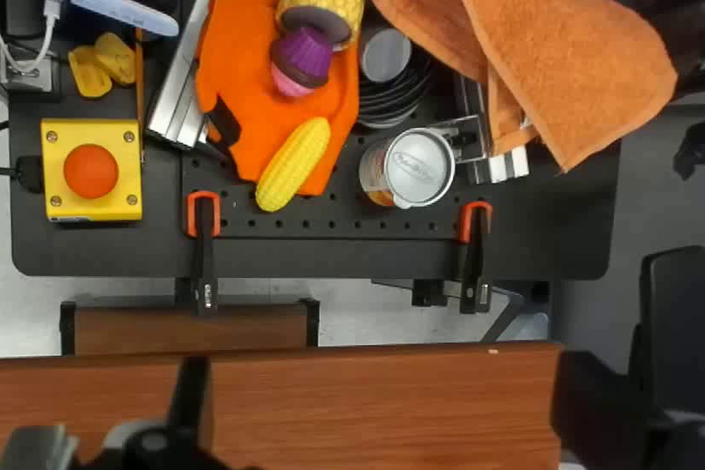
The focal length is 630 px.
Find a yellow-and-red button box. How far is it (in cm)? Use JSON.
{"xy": [93, 171], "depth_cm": 48.6}
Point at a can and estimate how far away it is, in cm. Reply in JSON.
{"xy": [411, 165], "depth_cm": 53.9}
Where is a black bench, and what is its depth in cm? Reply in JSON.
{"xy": [322, 254], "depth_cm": 59.8}
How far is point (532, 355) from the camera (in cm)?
67.4
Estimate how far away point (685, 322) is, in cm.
67.1
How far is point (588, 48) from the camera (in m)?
0.508
